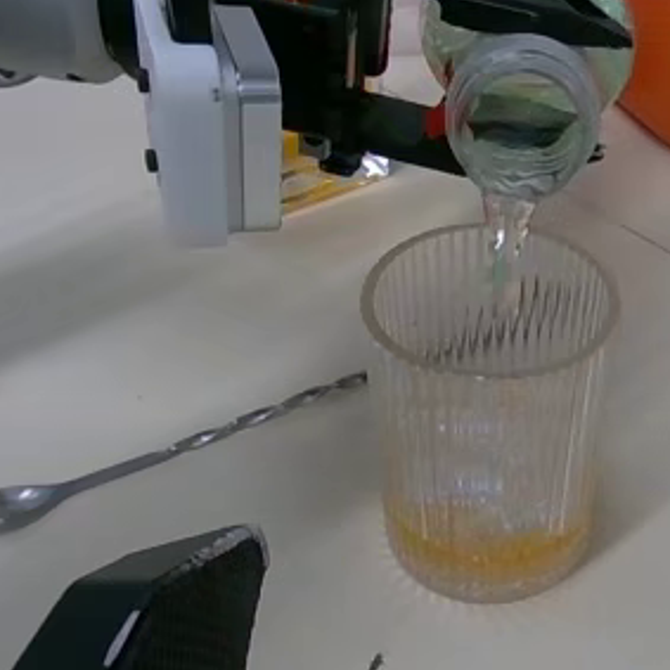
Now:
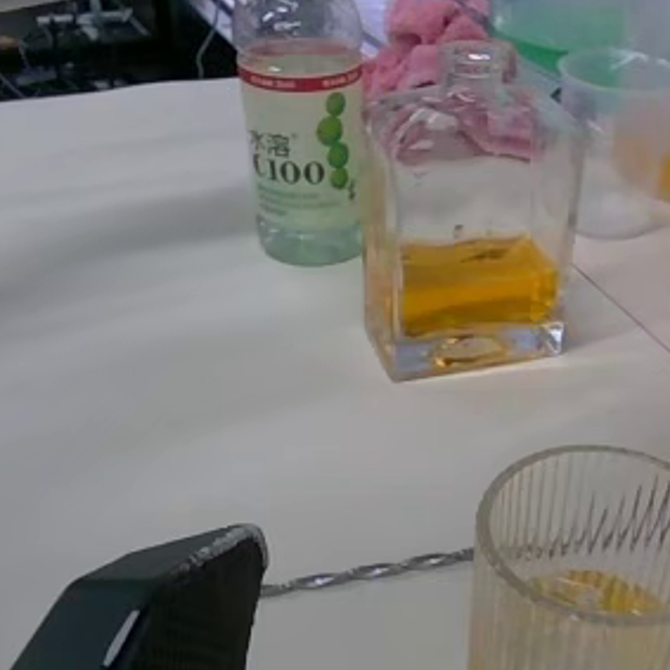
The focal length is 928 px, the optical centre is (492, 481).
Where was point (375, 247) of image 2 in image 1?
hidden
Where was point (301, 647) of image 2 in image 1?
[205, 504]
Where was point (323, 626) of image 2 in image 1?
[221, 480]
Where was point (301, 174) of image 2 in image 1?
hidden
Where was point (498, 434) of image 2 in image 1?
[346, 264]
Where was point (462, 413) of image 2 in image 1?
[305, 250]
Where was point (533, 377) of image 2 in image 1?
[368, 203]
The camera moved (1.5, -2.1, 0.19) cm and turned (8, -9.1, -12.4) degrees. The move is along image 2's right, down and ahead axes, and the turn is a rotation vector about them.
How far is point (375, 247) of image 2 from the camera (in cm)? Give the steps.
In image 1: hidden, so can't triangulate
Estimated depth ≈ 42.6 cm
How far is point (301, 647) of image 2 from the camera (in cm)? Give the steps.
In image 1: (205, 504)
Lens distortion: small
With the camera's turn undone = (205, 504) rotated by (-8, 9.1, 12.4) degrees = (345, 586)
Shift in y = 586 − 647 = -61 px
Pixels from centre = 586 − 481 = 105 px
Depth = (focal length × move down − pixels from centre × move ahead) ÷ shift = (928 × (-2.1) − 105 × 0.19) ÷ (-61) = (-1948.8 − 19.95) ÷ (-61) = -1968.75 ÷ (-61) = 32.3 cm
